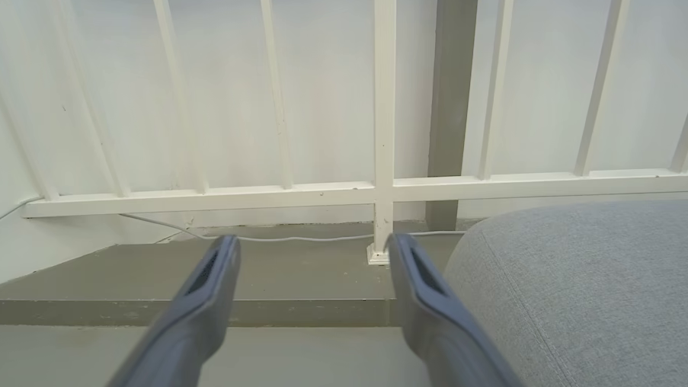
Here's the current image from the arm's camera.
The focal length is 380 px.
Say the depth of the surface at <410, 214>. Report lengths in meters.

1.080

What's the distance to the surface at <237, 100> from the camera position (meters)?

0.953

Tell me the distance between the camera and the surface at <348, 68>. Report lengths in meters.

0.928

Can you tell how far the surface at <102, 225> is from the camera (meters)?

0.933

